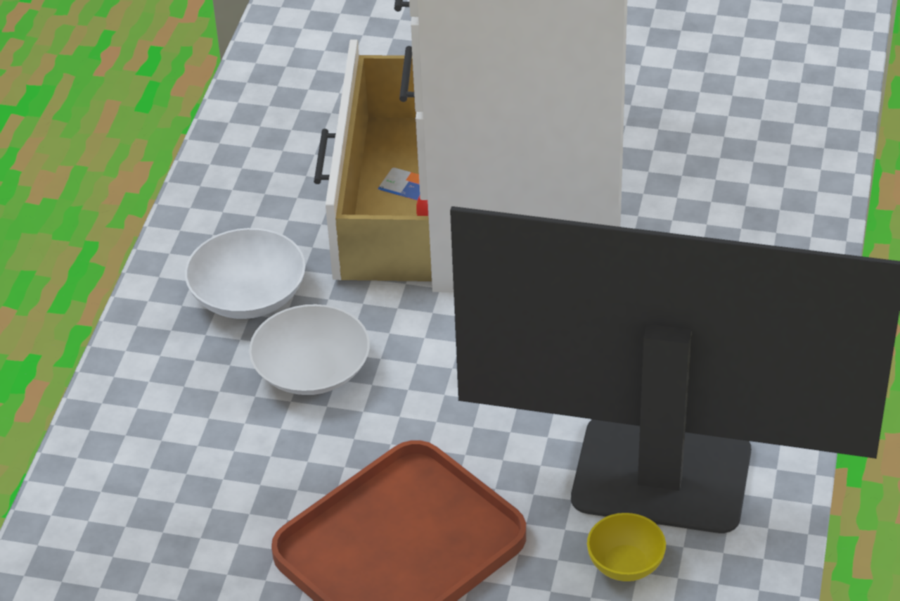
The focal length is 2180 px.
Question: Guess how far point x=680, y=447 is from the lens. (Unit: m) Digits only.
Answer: 2.76

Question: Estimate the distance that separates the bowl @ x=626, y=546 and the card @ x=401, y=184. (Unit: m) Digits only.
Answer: 0.76

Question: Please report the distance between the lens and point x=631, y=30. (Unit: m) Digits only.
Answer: 3.53

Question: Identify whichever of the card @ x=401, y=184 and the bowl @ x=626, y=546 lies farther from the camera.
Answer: card

